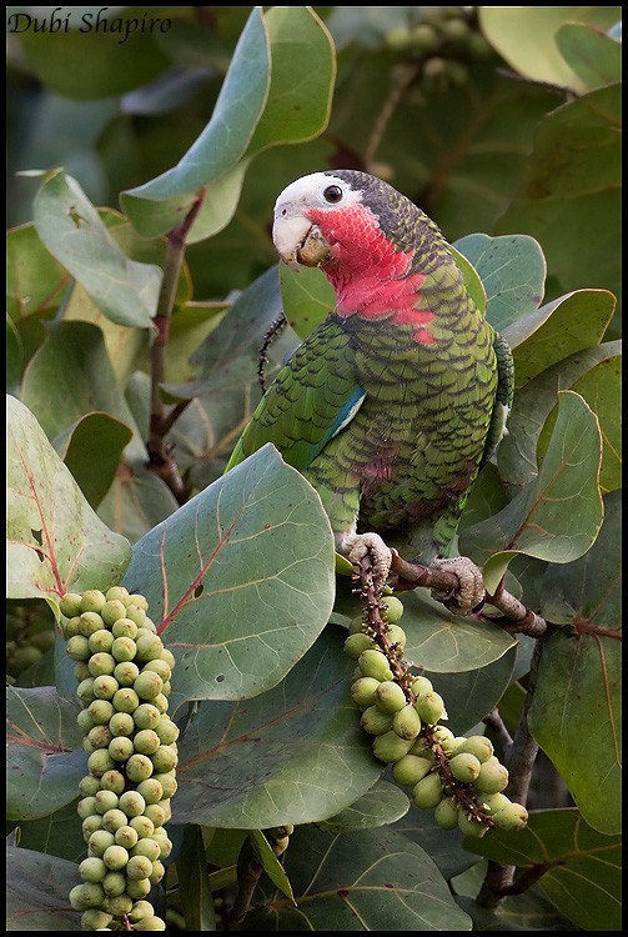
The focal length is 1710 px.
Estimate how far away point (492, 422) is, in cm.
83.7
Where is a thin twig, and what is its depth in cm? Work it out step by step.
Position in the image: (160, 356)
Edges: (177, 501), (202, 189)
Span in pixels = √((202 - 177)² + (501 - 189)²) = 313 px
Physical span ≈ 16.8 cm
Distance = focal length · physical span / span in pixels = 1710 · 16.8 / 313 = 91.8 cm
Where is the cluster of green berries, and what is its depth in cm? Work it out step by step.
Position in the image: (427, 741)
Edges: (350, 626), (500, 828)
Span in pixels = √((500 - 350)² + (828 - 626)²) = 252 px
Physical span ≈ 9.9 cm
Distance = focal length · physical span / span in pixels = 1710 · 9.9 / 252 = 67.2 cm
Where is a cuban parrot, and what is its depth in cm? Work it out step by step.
Position in the image: (385, 376)
Edges: (351, 170), (456, 609)
Span in pixels = √((456 - 351)² + (609 - 170)²) = 451 px
Physical span ≈ 21.8 cm
Distance = focal length · physical span / span in pixels = 1710 · 21.8 / 451 = 82.7 cm
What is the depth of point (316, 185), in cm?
83.2
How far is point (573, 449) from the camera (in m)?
0.724
